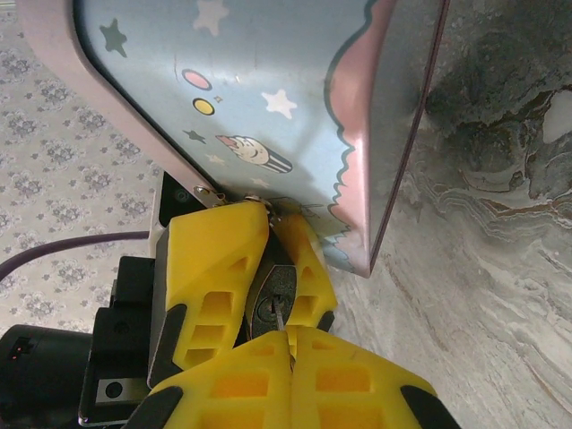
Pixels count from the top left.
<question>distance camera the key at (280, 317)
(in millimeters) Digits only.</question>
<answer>112</answer>
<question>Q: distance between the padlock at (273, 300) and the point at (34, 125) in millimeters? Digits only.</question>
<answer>756</answer>
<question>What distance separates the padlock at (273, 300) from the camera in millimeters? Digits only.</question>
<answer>110</answer>
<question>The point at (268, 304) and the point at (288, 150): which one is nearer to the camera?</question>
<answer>point at (288, 150)</answer>
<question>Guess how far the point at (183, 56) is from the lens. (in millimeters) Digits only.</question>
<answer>66</answer>
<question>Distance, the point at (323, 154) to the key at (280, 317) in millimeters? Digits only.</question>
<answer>59</answer>
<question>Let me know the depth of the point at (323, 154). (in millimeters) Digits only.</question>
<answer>78</answer>
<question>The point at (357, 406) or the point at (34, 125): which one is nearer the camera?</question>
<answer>point at (357, 406)</answer>
